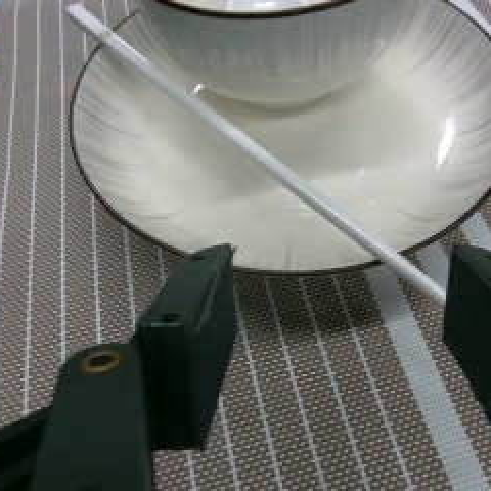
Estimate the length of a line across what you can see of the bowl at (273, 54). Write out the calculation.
Real size ≈ 7.9 cm
Opposite edges: (168, 54), (379, 54)
Size in the image = 379 - 168 = 211 px
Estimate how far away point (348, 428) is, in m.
0.144
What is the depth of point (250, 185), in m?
0.190
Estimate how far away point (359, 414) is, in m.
0.146
